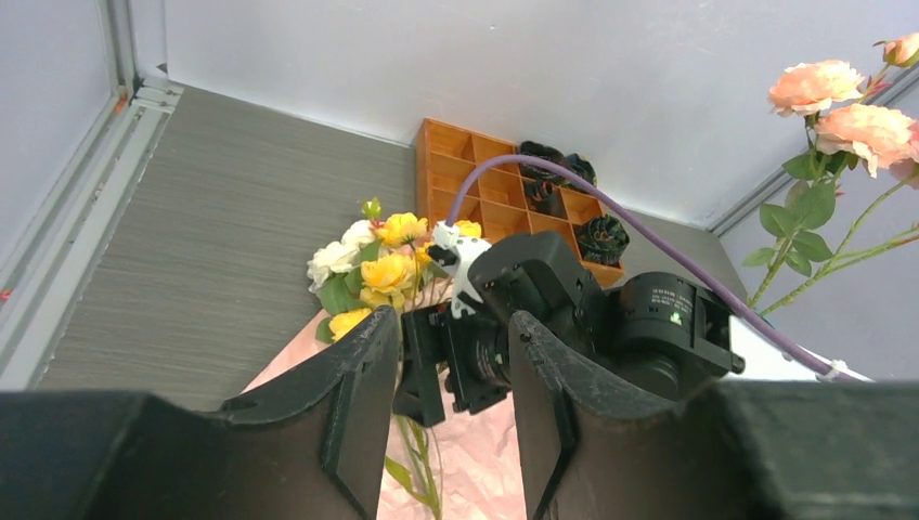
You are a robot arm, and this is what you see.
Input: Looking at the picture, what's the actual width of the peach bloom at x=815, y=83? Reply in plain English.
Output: About 50 mm across.
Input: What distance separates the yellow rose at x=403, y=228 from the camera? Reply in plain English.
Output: Maybe 589 mm.
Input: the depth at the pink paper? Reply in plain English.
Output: About 539 mm from the camera.
